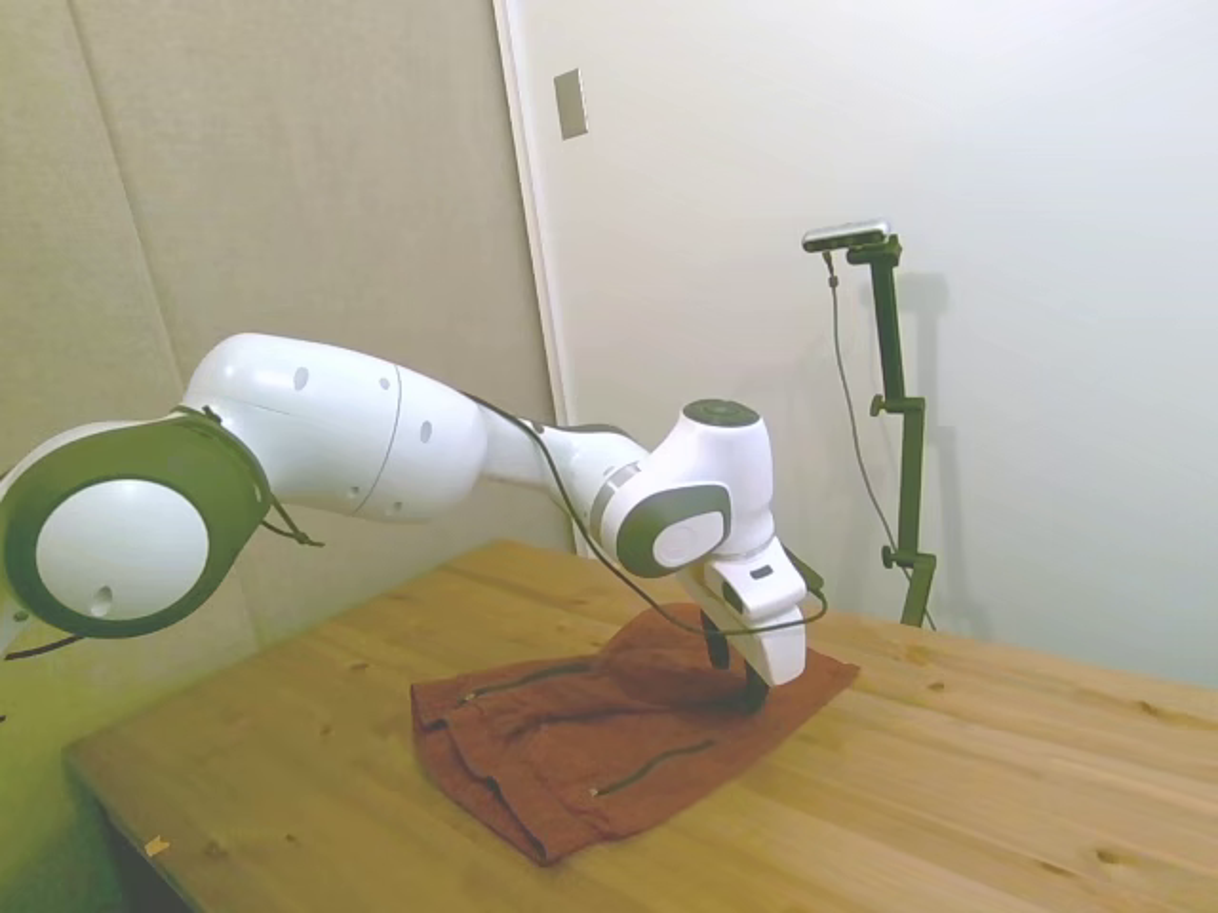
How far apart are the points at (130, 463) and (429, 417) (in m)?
0.173
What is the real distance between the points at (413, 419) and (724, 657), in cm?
51.3
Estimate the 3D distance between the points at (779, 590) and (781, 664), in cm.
7.1
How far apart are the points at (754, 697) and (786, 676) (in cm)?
9.1
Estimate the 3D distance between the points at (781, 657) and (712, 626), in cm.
14.8
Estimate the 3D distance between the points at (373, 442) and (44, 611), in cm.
18.3
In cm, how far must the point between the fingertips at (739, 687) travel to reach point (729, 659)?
3.6
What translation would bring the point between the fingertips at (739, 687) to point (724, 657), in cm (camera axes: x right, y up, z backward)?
-1.4, 2.8, -2.1
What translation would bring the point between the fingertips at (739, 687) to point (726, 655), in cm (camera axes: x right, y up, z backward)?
-1.2, 3.0, -2.0
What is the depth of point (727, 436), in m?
0.630
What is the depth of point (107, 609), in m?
0.348
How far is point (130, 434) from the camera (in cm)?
37.2
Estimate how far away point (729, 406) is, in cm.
66.2
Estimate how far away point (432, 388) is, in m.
0.499
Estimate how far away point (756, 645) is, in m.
0.699
